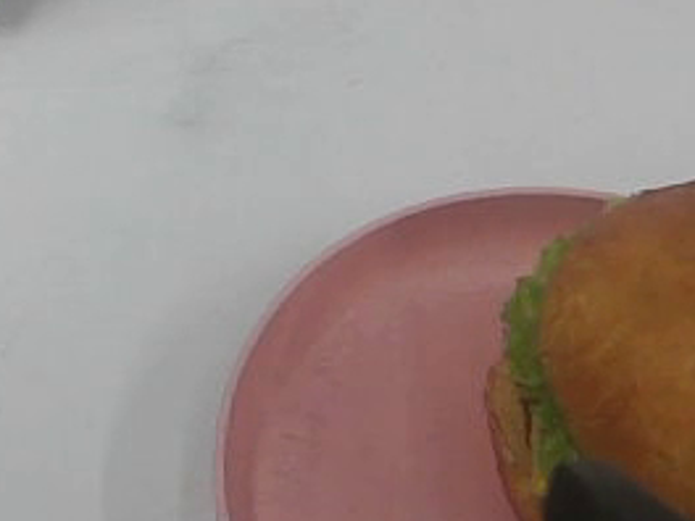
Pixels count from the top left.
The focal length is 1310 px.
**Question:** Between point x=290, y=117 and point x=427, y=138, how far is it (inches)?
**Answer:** approx. 2.1 inches

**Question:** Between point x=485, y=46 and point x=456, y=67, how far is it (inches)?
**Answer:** approx. 0.7 inches

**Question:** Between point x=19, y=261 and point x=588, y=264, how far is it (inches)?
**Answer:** approx. 8.0 inches

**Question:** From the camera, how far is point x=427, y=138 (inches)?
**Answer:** approx. 19.8 inches

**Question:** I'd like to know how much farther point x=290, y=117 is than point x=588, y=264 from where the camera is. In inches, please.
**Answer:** approx. 6.3 inches

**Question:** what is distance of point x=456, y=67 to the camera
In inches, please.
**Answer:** approx. 20.8 inches

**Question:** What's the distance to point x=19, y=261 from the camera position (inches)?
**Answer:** approx. 17.7 inches

